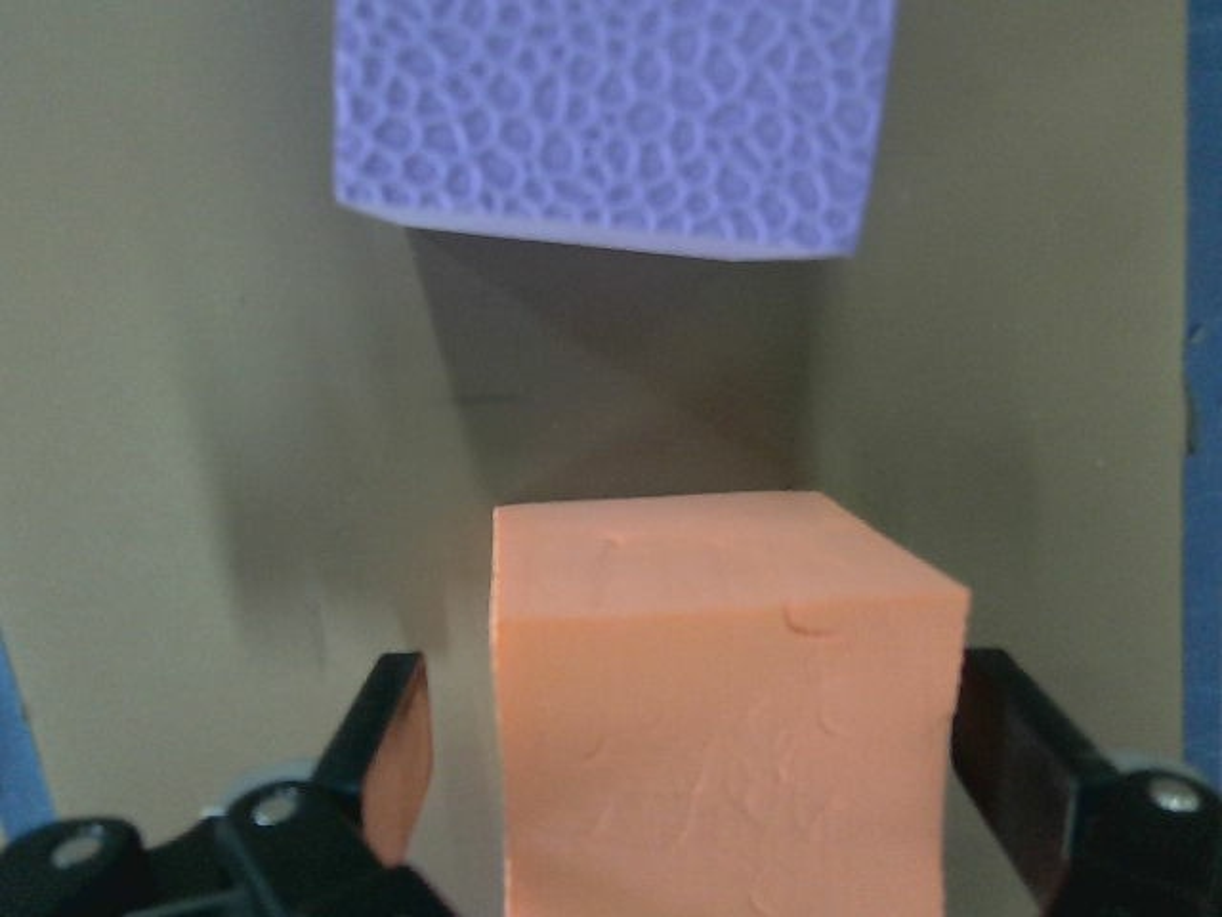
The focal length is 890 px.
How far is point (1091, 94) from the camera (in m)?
0.17
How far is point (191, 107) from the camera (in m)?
0.15
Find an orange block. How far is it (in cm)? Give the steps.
Position in the image: (728, 667)
Edge pixels: (497, 704), (953, 704)
Apparent size = 953 - 497 = 456 px
Physical size: about 6.0 cm
Distance from the camera = focal length * physical size / apparent size = 890 * 6.0 / 456 = 11.7 cm
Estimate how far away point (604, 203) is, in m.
0.10
